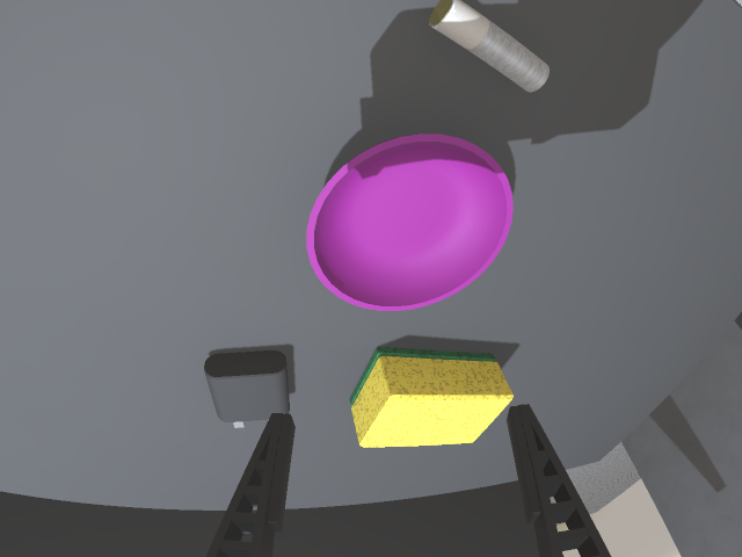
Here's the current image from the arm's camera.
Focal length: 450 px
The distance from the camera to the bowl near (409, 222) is 20.3 centimeters.
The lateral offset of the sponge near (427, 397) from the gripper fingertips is 1.8 centimeters right.
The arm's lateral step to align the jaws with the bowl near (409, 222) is 0.7 centimeters right.
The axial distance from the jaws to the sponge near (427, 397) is 8.1 centimeters.
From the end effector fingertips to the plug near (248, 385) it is 13.9 centimeters.
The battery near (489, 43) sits 12.8 centimeters from the gripper's fingertips.
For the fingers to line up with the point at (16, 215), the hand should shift 16.5 centimeters left.
